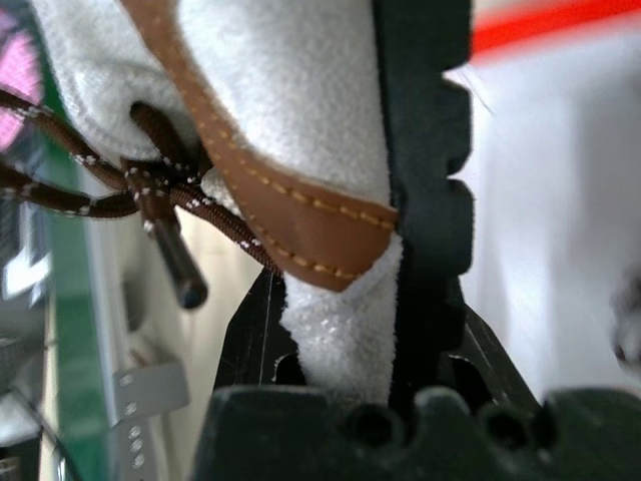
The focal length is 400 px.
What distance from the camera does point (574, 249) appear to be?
18.8 cm

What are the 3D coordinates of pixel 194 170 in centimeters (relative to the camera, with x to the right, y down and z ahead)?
(-2.6, -1.4, 8.5)

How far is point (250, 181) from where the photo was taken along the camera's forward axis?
0.059 metres

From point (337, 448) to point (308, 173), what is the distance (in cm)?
3.7

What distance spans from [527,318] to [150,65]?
7.90 inches

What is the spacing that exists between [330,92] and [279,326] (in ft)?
0.132

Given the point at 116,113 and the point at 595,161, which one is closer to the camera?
the point at 116,113

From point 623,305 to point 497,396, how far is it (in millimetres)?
152

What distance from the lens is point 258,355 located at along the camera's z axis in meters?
0.066

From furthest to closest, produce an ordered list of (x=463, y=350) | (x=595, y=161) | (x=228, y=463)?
(x=595, y=161)
(x=463, y=350)
(x=228, y=463)

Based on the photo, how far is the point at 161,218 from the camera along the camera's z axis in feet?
0.257

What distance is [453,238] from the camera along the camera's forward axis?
0.062 meters

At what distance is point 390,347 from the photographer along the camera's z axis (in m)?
0.061

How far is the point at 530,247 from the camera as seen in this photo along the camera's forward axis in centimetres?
20.1

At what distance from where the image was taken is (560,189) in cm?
19.6

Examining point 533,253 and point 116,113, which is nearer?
point 116,113

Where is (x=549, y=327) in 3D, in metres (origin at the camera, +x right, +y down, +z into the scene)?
(0.114, 0.044, 0.192)

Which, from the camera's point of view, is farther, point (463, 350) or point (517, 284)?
point (517, 284)

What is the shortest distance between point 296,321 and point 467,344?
33 mm

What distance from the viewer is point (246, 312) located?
0.074 metres

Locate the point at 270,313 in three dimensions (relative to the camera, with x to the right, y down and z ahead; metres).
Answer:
(-0.009, 0.014, 0.073)

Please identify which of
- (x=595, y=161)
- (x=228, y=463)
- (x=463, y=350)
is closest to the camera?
(x=228, y=463)
